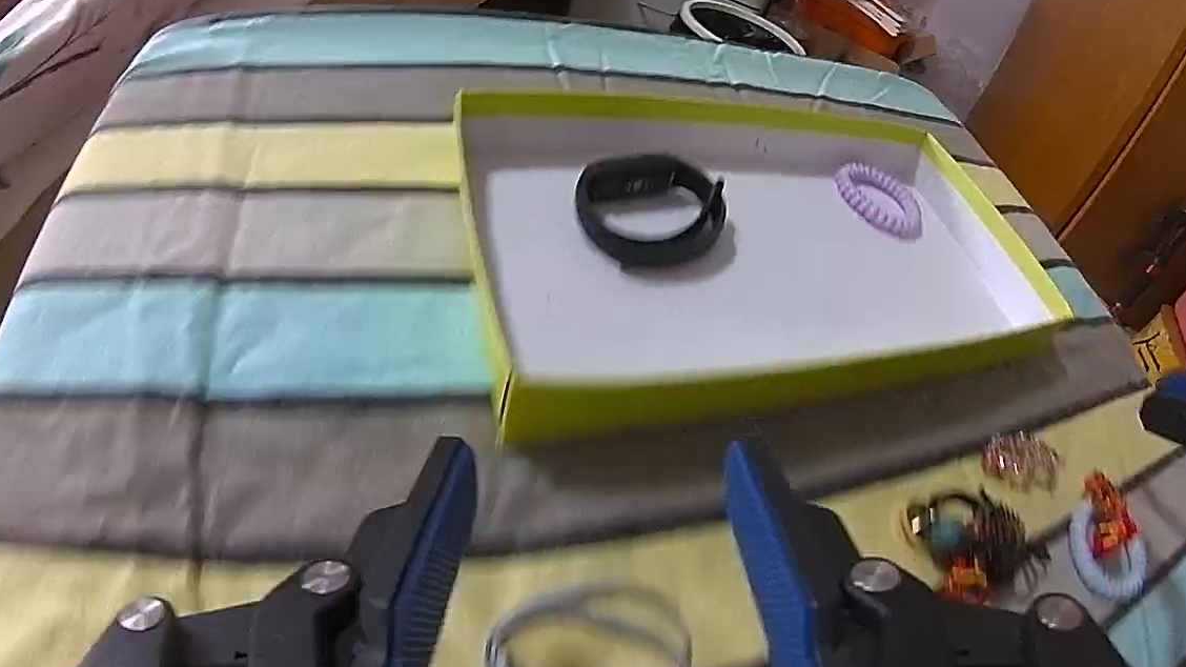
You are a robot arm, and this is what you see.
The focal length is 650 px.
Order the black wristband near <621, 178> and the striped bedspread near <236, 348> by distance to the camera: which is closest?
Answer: striped bedspread
